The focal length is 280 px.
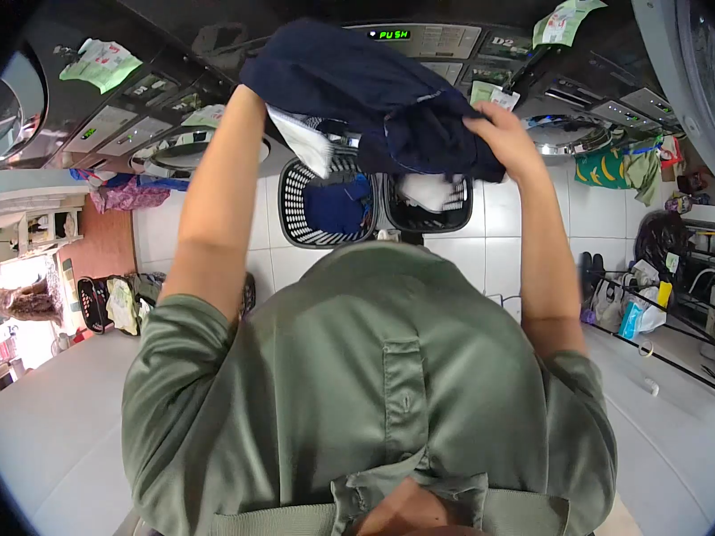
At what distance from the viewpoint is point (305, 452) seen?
137 millimetres

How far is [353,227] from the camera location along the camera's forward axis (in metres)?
1.261

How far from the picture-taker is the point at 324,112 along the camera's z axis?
280 mm

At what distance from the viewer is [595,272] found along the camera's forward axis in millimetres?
1200

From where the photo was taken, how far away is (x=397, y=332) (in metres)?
0.207

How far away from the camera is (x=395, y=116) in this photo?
10.94 inches

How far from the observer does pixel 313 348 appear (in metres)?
0.184

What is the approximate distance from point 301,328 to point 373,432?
88 mm

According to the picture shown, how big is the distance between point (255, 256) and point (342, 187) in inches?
25.45

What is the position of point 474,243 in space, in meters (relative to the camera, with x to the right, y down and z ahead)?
(0.613, -0.130, 1.351)

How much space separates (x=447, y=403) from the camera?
163 mm

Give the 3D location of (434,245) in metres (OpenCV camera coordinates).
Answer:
(0.422, -0.123, 1.466)

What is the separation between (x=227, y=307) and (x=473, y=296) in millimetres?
231

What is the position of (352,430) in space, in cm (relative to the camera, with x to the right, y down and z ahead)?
(-0.4, 10.2, 15.1)

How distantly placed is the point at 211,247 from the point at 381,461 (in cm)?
23.6

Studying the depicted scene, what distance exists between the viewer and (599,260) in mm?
1234

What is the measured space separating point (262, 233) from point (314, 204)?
0.418m

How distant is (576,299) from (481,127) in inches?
9.43
